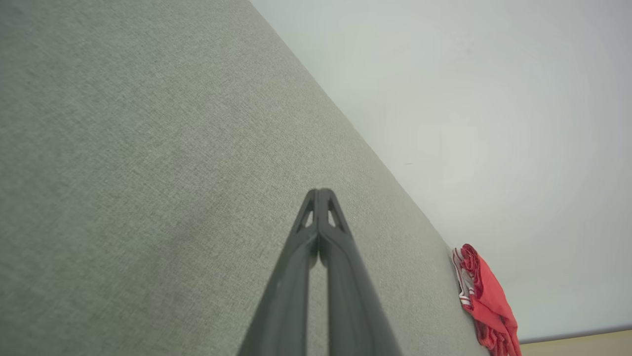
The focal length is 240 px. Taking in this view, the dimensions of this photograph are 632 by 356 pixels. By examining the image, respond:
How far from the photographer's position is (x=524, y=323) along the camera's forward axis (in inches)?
40.54

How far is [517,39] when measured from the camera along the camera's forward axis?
0.440 meters

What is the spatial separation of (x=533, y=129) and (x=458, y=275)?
38.0cm

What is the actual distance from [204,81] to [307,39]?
387 mm

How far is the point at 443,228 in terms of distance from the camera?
777 millimetres

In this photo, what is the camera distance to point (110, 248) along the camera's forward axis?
117 millimetres

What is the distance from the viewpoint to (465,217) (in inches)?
28.85

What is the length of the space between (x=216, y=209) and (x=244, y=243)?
30mm

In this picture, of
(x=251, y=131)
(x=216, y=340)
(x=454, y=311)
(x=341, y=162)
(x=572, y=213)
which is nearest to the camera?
(x=216, y=340)

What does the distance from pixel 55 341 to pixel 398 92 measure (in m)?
0.603

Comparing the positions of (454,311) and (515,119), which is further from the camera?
(515,119)

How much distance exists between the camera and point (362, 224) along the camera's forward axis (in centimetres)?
27.3

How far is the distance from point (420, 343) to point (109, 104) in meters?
0.362

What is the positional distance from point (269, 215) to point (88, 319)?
0.113 m

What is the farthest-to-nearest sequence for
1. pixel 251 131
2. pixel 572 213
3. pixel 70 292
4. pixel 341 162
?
pixel 572 213
pixel 341 162
pixel 251 131
pixel 70 292

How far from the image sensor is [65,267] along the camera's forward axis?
10.4 cm

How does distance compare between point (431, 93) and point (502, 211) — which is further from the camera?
point (502, 211)

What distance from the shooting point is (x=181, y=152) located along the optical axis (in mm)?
158

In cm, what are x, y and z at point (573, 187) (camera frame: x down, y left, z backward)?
(4.5, -68.9, -60.4)

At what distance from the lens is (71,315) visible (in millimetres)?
101

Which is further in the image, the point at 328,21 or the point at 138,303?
the point at 328,21

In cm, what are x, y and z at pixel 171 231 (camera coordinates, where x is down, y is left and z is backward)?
(3.5, 8.2, -13.7)

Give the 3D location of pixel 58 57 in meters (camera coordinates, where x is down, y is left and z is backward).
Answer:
(-0.064, 0.146, -0.129)
